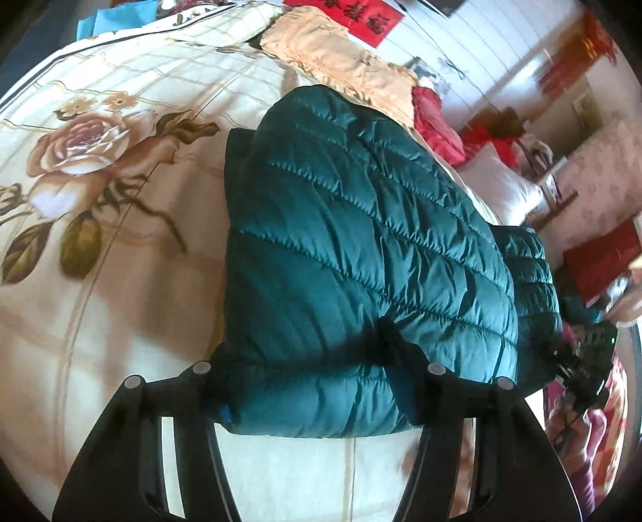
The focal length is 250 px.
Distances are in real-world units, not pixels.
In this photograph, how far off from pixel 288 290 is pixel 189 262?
0.103 metres

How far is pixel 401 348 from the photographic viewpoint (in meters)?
0.095

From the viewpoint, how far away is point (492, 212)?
77.8 cm

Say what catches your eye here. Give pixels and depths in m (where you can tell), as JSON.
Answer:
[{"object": "floral bed sheet", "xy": [80, 249]}, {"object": "peach pillow cover", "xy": [341, 64], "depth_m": 0.666}]

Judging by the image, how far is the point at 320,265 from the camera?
110 millimetres

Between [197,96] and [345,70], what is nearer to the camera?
[197,96]

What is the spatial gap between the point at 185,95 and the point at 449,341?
1.317 ft

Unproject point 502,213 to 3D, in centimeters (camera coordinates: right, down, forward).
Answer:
(74.0, -19.6, 77.1)

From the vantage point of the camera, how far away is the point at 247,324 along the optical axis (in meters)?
0.097

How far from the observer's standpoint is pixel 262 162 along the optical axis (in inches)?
4.86

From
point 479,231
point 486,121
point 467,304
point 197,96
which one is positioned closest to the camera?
point 467,304

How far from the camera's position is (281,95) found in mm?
363

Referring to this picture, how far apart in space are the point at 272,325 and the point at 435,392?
0.067 metres

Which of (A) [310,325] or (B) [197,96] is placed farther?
(B) [197,96]

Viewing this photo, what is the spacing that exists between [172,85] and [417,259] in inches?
15.37

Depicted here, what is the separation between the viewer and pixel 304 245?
10.9 cm

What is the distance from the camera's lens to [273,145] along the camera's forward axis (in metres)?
0.128

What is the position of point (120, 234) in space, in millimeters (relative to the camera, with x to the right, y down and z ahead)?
(-148, -21, 141)
